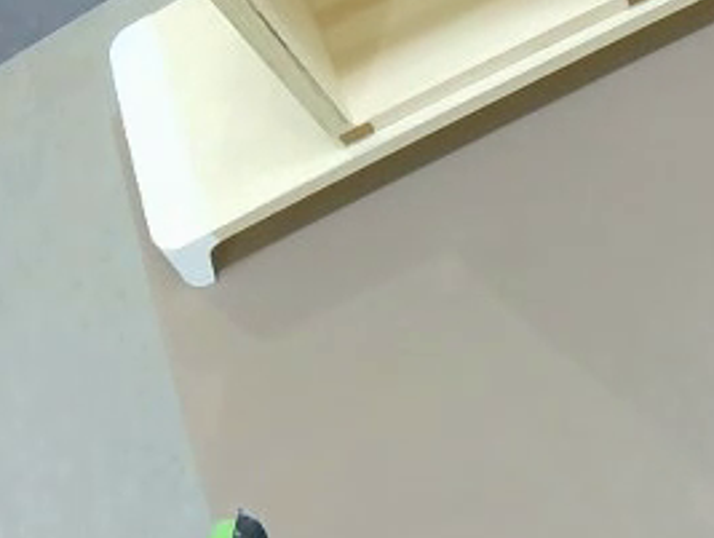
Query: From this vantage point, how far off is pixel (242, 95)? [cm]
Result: The depth is 63.1 cm.
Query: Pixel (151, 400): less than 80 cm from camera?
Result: Nope
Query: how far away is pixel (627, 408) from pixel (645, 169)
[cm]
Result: They're about 14.9 cm apart.
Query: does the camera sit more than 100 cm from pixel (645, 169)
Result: Nope
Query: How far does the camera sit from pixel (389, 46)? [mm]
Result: Estimated at 587 mm.
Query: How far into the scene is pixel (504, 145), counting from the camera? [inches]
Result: It's about 24.2 in away.
